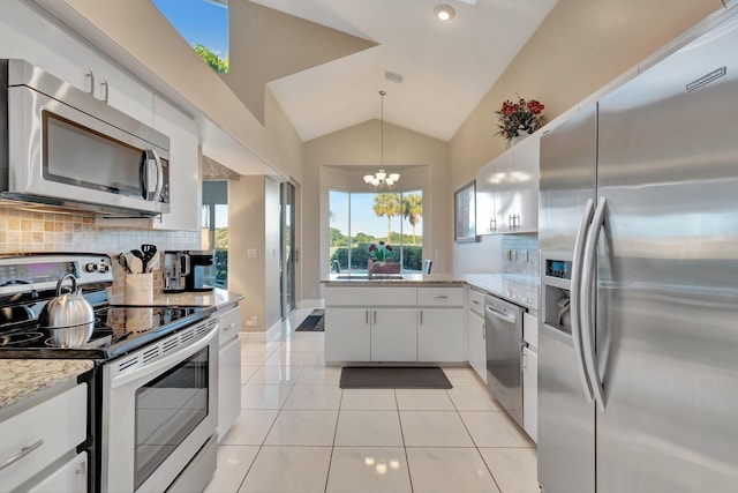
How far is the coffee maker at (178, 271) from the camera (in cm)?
282.4
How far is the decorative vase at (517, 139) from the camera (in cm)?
321.7
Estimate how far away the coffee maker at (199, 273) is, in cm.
285.2
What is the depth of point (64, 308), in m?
1.453
